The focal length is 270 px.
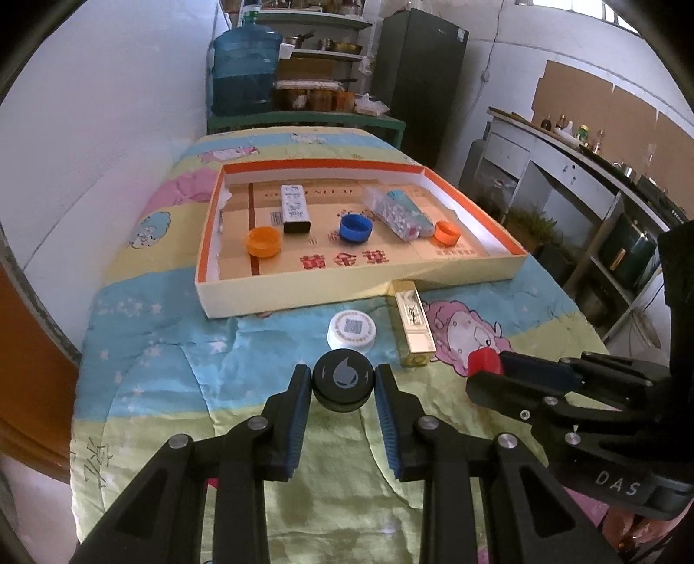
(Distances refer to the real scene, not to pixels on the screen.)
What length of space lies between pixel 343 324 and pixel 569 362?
0.14 metres

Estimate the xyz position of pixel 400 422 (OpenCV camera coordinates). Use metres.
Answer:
(0.019, 0.040, 0.081)

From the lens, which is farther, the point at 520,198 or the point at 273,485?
the point at 520,198

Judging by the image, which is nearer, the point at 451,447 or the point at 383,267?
the point at 451,447

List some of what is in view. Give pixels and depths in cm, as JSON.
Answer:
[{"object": "tray", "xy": [303, 293], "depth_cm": 17.0}, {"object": "quilt", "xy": [152, 369], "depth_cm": 13.0}, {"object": "blue cap", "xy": [355, 228], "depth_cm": 24.6}, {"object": "white cap", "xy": [351, 329], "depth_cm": 16.0}, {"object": "black-and-white box", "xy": [295, 208], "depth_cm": 24.0}]

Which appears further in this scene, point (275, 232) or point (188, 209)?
point (188, 209)

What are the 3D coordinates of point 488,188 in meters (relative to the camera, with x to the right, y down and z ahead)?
(0.867, -0.690, 1.323)

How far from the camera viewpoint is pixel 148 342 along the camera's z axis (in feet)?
0.46

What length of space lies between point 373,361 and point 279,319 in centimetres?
6.6

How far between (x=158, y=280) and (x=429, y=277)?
0.22m

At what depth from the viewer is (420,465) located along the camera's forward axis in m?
0.06

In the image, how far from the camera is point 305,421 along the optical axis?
9.8 centimetres

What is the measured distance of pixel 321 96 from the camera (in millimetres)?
833

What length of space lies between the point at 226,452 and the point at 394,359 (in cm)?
12.0

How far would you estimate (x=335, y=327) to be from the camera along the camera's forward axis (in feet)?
0.53

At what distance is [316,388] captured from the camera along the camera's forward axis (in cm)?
11.4

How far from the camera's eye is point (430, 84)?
1484 millimetres

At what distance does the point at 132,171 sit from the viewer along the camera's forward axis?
225 mm
